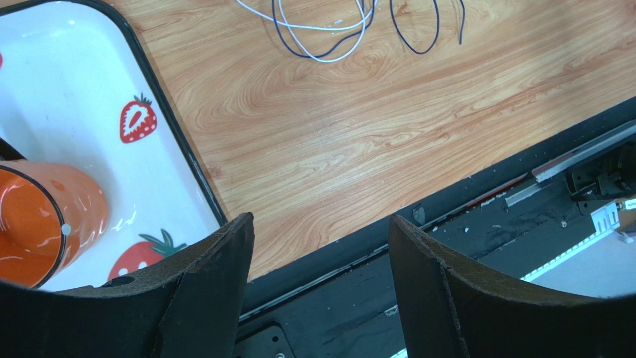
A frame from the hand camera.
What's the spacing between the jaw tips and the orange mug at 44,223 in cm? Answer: about 26.1 centimetres
